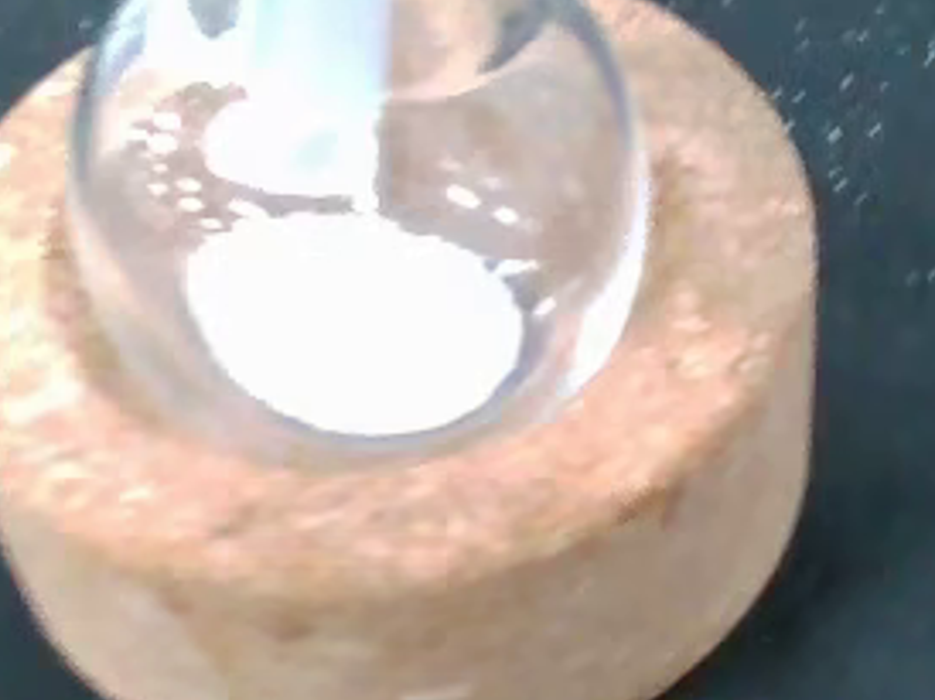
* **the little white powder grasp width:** 2 cm
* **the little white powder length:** 3 cm
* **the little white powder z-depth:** 17 cm
